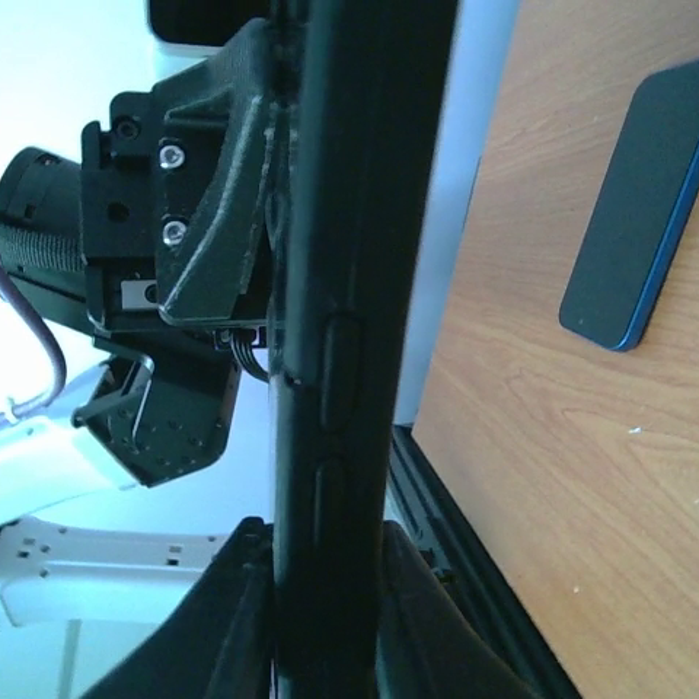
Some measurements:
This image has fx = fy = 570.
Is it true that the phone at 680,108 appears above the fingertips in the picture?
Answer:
Yes
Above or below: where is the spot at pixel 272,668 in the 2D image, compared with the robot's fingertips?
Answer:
Below
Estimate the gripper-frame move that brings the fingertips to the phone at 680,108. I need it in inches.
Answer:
Right: 6.9 inches; up: 1.9 inches; forward: 9.2 inches
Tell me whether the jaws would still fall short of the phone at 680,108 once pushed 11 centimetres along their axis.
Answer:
Yes
